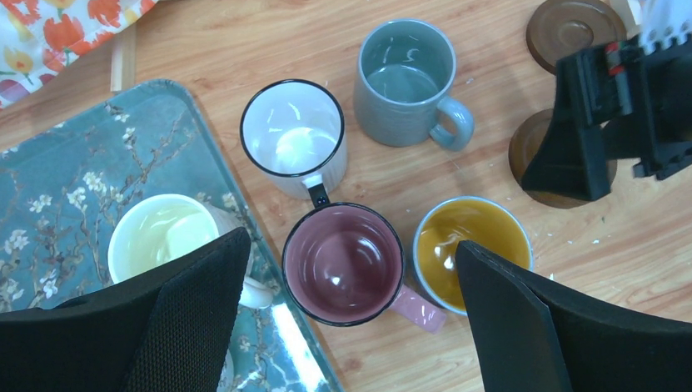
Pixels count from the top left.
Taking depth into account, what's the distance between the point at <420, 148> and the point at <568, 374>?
My estimate is 33.8cm.

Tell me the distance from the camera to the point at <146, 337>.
Looks like 7.8cm.

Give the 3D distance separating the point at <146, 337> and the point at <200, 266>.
Looks like 2.8cm.

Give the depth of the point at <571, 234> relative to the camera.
The depth is 36.4cm.

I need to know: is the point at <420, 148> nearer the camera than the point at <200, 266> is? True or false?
false

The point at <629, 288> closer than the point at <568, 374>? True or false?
false

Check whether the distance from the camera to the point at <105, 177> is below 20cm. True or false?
false

